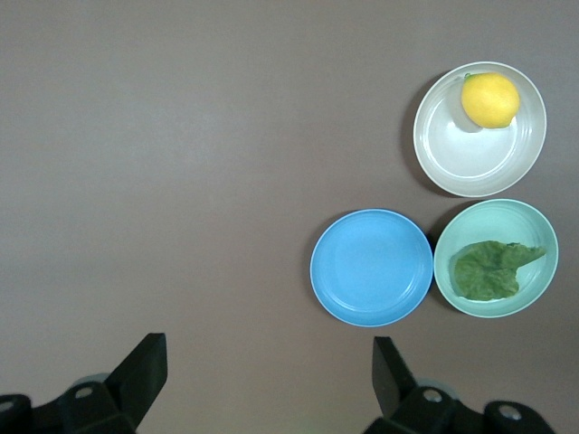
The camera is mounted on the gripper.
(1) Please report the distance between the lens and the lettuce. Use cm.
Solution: Close to 57.2 centimeters.
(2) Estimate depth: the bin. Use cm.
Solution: This photo doesn't show any bin.
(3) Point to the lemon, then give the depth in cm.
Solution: (491, 100), 47.4 centimeters
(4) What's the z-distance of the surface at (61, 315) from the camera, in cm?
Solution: Looks like 61.5 centimeters.
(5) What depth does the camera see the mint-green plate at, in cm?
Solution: 56.0 centimeters from the camera.
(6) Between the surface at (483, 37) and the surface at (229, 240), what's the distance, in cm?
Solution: It comes to 50.1 centimeters.
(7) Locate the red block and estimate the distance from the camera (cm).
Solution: I don't see a red block.
